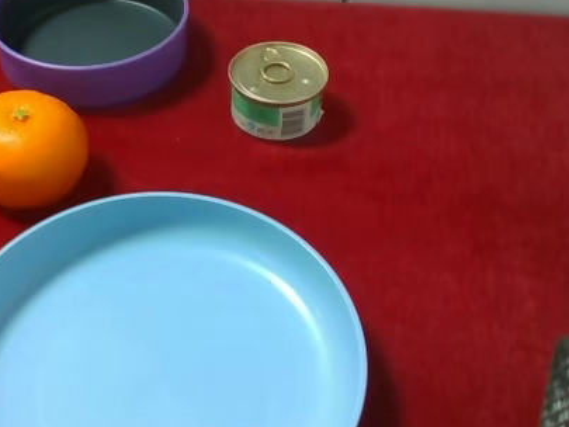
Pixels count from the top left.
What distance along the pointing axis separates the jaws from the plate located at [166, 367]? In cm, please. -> ~25 cm
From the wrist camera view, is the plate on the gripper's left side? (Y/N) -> Y
